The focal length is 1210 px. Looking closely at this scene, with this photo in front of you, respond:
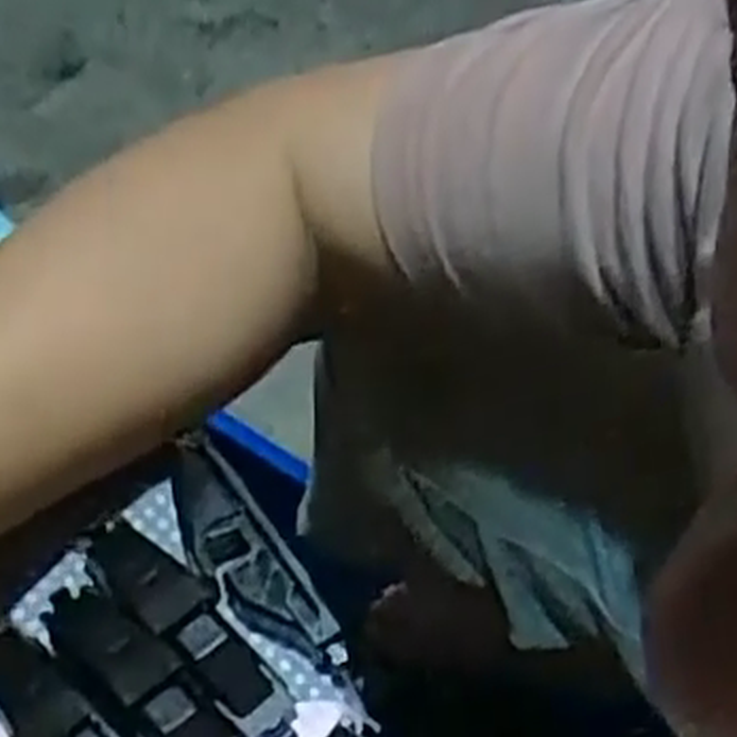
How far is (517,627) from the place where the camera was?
0.525 metres

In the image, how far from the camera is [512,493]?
466 mm

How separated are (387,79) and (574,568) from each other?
0.220m

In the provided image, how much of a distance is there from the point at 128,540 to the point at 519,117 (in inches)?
6.03

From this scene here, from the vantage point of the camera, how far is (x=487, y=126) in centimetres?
32.6

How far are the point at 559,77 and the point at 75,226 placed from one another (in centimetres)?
14.0

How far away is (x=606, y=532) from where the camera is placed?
47.6 cm

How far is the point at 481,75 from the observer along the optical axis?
0.331 meters

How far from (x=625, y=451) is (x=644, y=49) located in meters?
0.200

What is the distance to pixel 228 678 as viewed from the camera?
0.987ft

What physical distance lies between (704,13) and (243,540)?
0.574ft

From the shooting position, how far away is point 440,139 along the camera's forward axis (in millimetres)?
332

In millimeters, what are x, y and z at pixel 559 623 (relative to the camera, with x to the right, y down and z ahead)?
(85, 114, 526)

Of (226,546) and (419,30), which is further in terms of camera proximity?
(419,30)

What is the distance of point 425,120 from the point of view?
13.19 inches

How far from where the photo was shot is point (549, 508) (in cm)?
47.0

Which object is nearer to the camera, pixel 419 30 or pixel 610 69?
pixel 610 69

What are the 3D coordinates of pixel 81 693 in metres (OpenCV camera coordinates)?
(-0.070, 0.079, 0.293)

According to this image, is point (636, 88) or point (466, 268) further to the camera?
point (466, 268)

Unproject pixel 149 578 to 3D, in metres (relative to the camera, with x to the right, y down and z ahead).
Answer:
(-0.056, 0.054, 0.310)

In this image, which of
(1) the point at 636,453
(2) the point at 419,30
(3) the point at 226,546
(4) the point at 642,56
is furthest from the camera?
(2) the point at 419,30

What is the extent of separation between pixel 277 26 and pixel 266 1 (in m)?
0.042

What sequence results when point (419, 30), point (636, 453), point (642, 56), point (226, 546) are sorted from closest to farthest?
point (642, 56) < point (226, 546) < point (636, 453) < point (419, 30)
